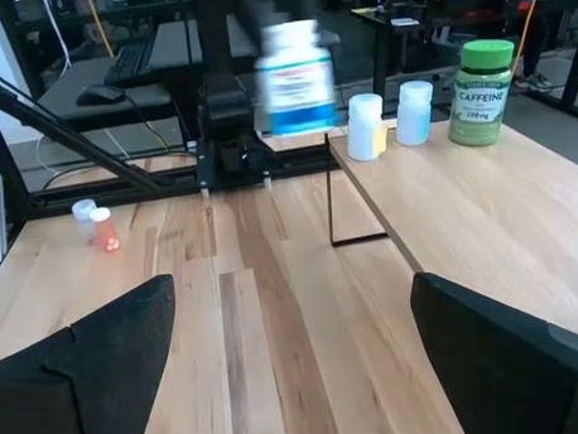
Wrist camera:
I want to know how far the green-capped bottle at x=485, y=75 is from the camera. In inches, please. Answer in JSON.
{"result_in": 14.9}

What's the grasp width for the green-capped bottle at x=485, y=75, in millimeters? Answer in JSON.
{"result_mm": 48}

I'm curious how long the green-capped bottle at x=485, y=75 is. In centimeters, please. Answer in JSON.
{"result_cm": 10.0}

